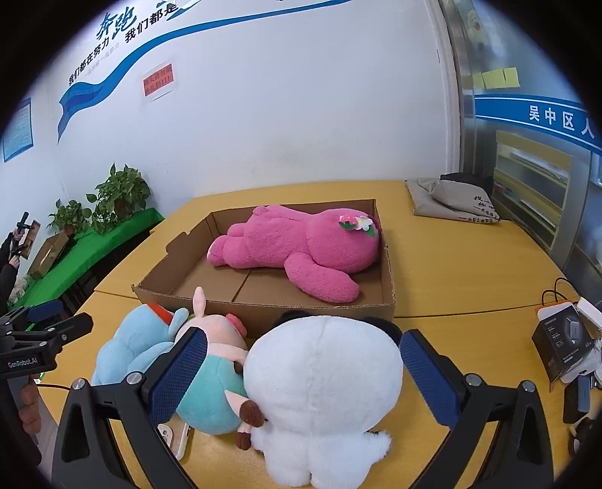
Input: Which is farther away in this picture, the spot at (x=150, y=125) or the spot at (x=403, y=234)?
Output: the spot at (x=150, y=125)
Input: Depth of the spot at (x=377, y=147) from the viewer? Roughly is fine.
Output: roughly 0.89 m
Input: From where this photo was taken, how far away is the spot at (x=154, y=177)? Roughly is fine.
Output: roughly 1.13 m
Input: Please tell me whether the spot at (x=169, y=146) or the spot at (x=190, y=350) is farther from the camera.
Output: the spot at (x=169, y=146)
